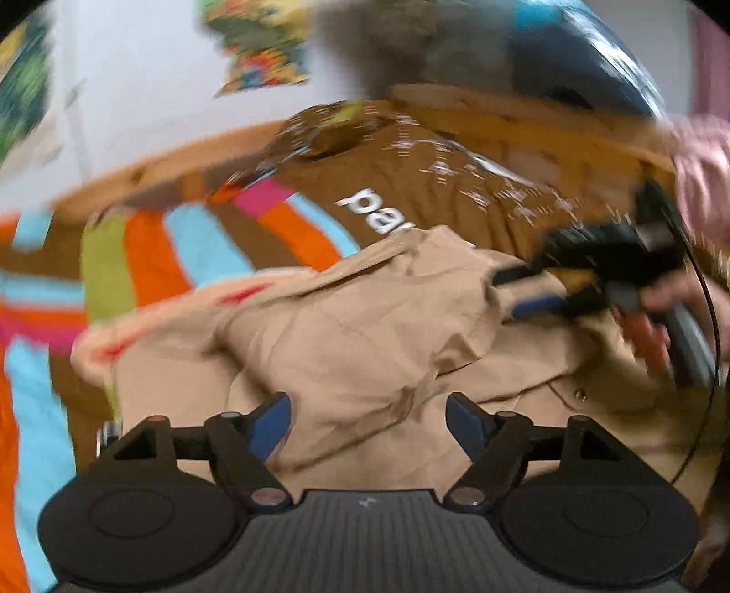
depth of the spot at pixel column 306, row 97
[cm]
Roughly 69.6 cm
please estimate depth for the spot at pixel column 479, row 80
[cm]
Roughly 57.3 cm
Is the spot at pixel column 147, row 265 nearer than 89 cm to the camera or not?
Yes
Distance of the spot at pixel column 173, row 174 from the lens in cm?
Roughly 51.4 cm
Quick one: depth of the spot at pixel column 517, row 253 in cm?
Roughly 47.2 cm
